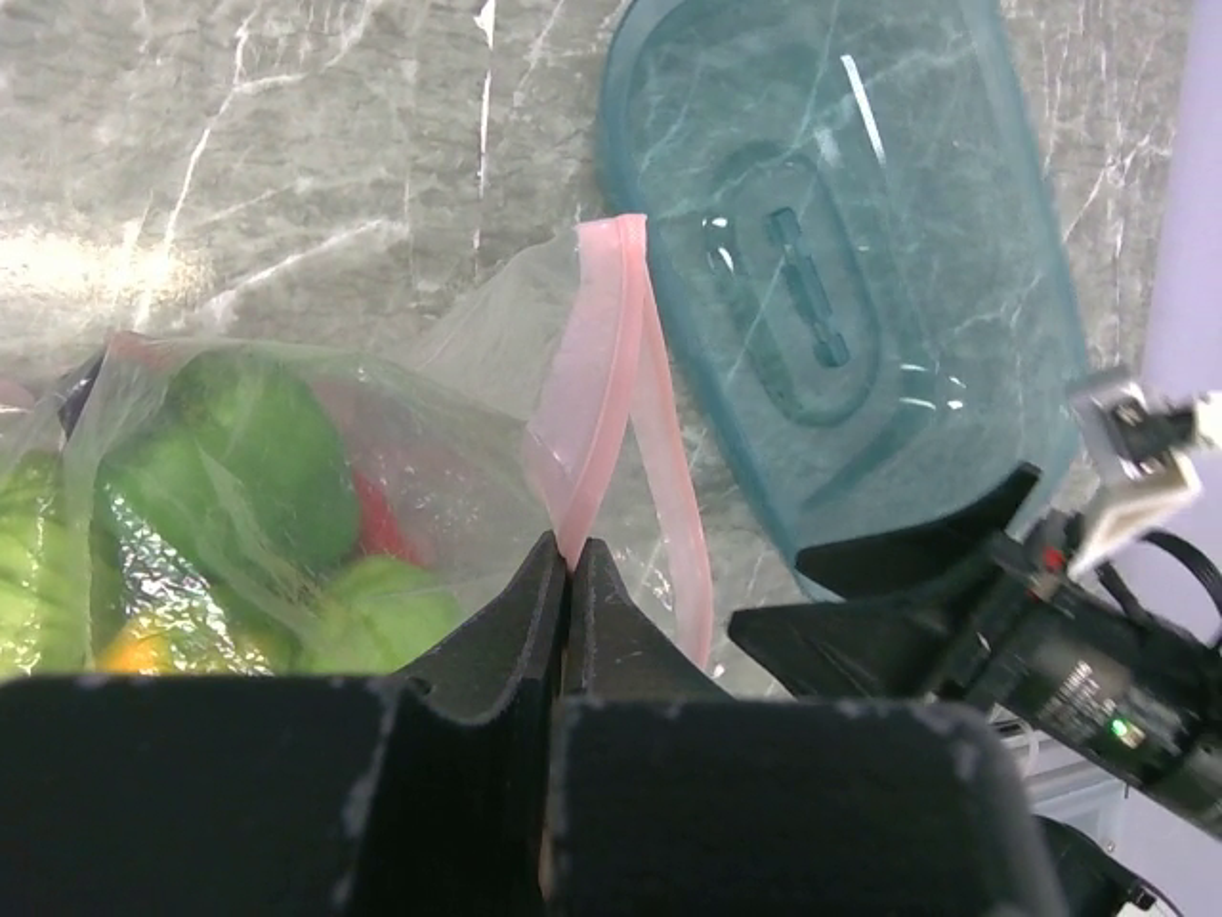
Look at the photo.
Question: Width of the green pepper @ (x=235, y=472) please. Measure in cm. Digits only.
Answer: 7.5

